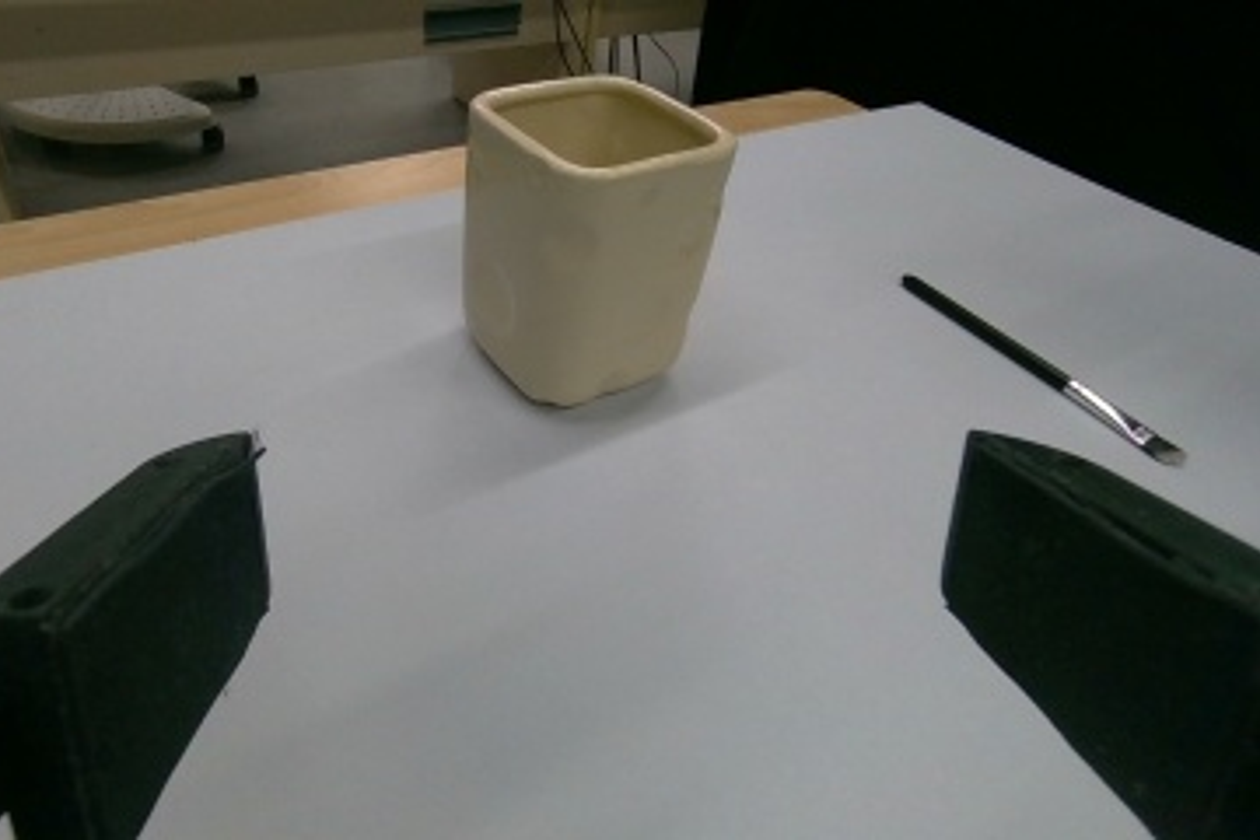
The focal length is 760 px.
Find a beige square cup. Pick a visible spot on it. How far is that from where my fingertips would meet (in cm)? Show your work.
Where the fingertips would meet: at (590, 470), depth ≈ 11.4 cm
Beige square cup: at (603, 218), depth ≈ 25.6 cm
Ahead = object depth - fingertip depth = 25.6 - 11.4 = 14.2 cm
Right of the fingertips ≈ 1.7 cm
Down from the fingertips ≈ -7.5 cm
Distance = sqrt(ahead^2 + right^2 + down^2) = sqrt(14.2^2 + 1.7^2 + (-7.5)^2) = 16.1 cm
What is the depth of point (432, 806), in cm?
20.1
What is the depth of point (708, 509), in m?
0.287
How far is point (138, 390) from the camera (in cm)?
31.0
